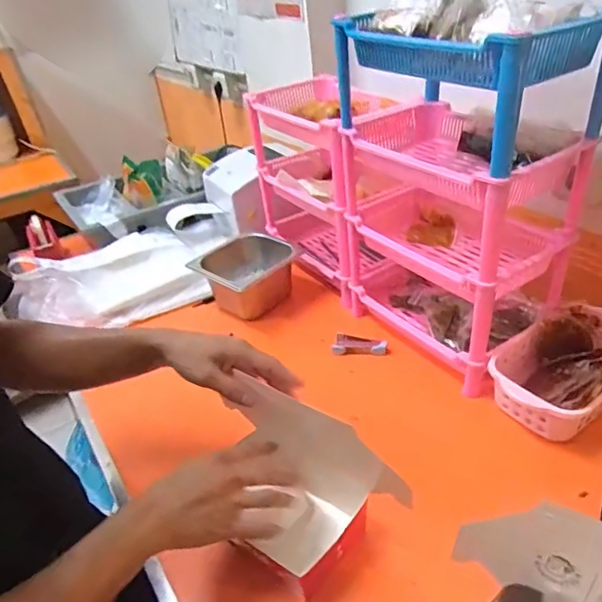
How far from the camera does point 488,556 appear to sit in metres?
0.43

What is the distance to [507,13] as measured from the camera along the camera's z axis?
1.871 ft

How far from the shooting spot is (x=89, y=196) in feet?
4.20

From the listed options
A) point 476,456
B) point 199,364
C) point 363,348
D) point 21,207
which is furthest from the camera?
point 21,207

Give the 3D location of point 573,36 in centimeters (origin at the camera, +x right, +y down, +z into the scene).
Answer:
(27.5, -26.6, 51.0)

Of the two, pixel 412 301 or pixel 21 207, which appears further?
pixel 21 207

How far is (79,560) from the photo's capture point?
419 mm

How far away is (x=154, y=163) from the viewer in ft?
4.10

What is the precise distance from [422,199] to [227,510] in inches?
24.07

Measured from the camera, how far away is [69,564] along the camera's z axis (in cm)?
41.4

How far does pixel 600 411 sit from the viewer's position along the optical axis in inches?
25.58

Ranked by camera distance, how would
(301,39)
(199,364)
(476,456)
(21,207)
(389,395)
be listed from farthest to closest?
(21,207) → (301,39) → (389,395) → (476,456) → (199,364)

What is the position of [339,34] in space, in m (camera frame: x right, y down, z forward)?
(0.050, -0.335, 0.660)

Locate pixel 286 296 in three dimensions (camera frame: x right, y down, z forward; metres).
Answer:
(-0.026, -0.008, 0.983)

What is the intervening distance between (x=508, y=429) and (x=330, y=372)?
0.925ft

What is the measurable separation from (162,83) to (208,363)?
199.7cm

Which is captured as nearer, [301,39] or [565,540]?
[565,540]

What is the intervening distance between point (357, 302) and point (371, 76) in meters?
0.40

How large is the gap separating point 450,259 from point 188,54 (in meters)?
1.36

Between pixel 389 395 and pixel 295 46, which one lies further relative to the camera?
pixel 295 46

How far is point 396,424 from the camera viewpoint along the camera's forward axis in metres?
0.70

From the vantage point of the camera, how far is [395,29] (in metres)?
0.65

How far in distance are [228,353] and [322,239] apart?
61.5 centimetres
